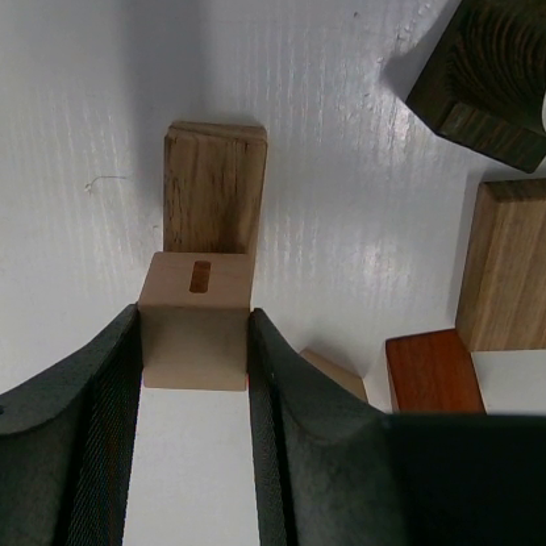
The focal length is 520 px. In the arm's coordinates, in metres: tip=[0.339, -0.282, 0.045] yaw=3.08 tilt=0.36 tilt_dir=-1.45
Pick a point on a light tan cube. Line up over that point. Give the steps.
Light tan cube: at (196, 319)
Where the gripper would land: (196, 317)
Error right in the picture ≈ 0.001 m
Error up in the picture ≈ 0.009 m
Picture right, in the arm's axes = (cos(yaw), sin(yaw)) = (cos(3.08), sin(3.08)) = (-0.998, 0.062)
Picture up, in the arm's axes = (-sin(yaw), cos(yaw)) = (-0.062, -0.998)
Move = error right × picture right + error up × picture up = 0.001 × (-0.998, 0.062) + 0.009 × (-0.062, -0.998) = (-0.002, -0.009) m
Target = tip + move = (0.339, -0.282) + (-0.002, -0.009) = (0.337, -0.291) m
Distance to move = √((-0.002)² + (-0.009)²) = 0.009 m
Lined up already (within 0.02 m)? 0.009 < 0.02, so yes
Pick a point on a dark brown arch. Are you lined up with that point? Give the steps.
Dark brown arch: at (515, 42)
Where the gripper would land: (196, 317)
Error right in the picture ≈ 0.079 m
Error up in the picture ≈ 0.073 m
Picture right, in the arm's axes = (cos(yaw), sin(yaw)) = (cos(3.08), sin(3.08)) = (-0.998, 0.062)
Picture up, in the arm's axes = (-sin(yaw), cos(yaw)) = (-0.062, -0.998)
Move = error right × picture right + error up × picture up = 0.079 × (-0.998, 0.062) + 0.073 × (-0.062, -0.998) = (-0.083, -0.068) m
Target = tip + move = (0.339, -0.282) + (-0.083, -0.068) = (0.256, -0.350) m
Distance to move = √((-0.083)² + (-0.068)²) = 0.107 m
Lined up (within 0.02 m)? 0.107 ≥ 0.02, so no
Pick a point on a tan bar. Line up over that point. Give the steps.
Tan bar: at (215, 187)
Where the gripper would land: (196, 317)
Error right in the picture ≈ 0.003 m
Error up in the picture ≈ 0.031 m
Picture right, in the arm's axes = (cos(yaw), sin(yaw)) = (cos(3.08), sin(3.08)) = (-0.998, 0.062)
Picture up, in the arm's axes = (-sin(yaw), cos(yaw)) = (-0.062, -0.998)
Move = error right × picture right + error up × picture up = 0.003 × (-0.998, 0.062) + 0.031 × (-0.062, -0.998) = (-0.005, -0.031) m
Target = tip + move = (0.339, -0.282) + (-0.005, -0.031) = (0.334, -0.313) m
Distance to move = √((-0.005)² + (-0.031)²) = 0.031 m
Lined up already (within 0.02 m)? 0.031 ≥ 0.02, so no
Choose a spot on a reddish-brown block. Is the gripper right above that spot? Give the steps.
Reddish-brown block: at (434, 371)
Where the gripper would land: (196, 317)
Error right in the picture ≈ 0.086 m
Error up in the picture ≈ -0.044 m
Picture right, in the arm's axes = (cos(yaw), sin(yaw)) = (cos(3.08), sin(3.08)) = (-0.998, 0.062)
Picture up, in the arm's axes = (-sin(yaw), cos(yaw)) = (-0.062, -0.998)
Move = error right × picture right + error up × picture up = 0.086 × (-0.998, 0.062) + (-0.044) × (-0.062, -0.998) = (-0.083, 0.049) m
Target = tip + move = (0.339, -0.282) + (-0.083, 0.049) = (0.256, -0.233) m
Distance to move = √((-0.083)² + 0.049²) = 0.096 m
Lined up (within 0.02 m)? 0.096 ≥ 0.02, so no
